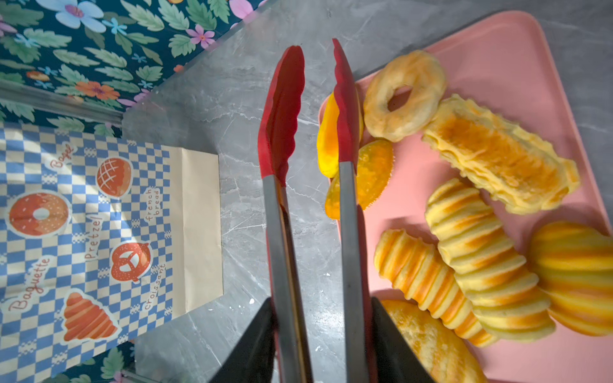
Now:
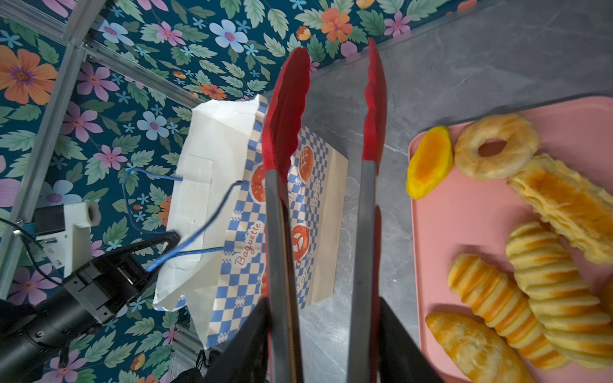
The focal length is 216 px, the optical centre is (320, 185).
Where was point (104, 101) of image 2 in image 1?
out of view
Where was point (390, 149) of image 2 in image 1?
[302, 123]
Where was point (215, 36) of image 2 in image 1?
[54, 13]
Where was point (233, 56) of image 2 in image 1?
[97, 39]
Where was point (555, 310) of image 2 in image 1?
[479, 284]
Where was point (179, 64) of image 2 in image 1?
[27, 61]
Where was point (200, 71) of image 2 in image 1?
[64, 66]
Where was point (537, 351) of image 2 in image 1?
[470, 330]
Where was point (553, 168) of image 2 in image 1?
[464, 110]
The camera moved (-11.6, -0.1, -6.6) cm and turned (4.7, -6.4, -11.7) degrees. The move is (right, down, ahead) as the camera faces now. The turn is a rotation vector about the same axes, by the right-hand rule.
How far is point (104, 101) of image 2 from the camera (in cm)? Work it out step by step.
In image 1: out of view, so can't triangulate
Depth ~ 61.6 cm
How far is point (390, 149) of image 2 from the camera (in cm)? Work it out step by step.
In image 1: (302, 123)
Lens distortion: small
Without the rotation = (302, 123) rotated by (-4.7, 6.4, 11.7) degrees = (337, 142)
Shift in x = 337 - 390 = -53 px
Pixels from centre = 337 - 320 = 17 px
Depth = (focal length * move right - pixels from centre * move ahead) / shift = (216 * (-11.6) - 17 * (-6.6)) / (-53) = (-2505.6 - (-112.2)) / (-53) = -2393.4 / (-53) = 45.2 cm
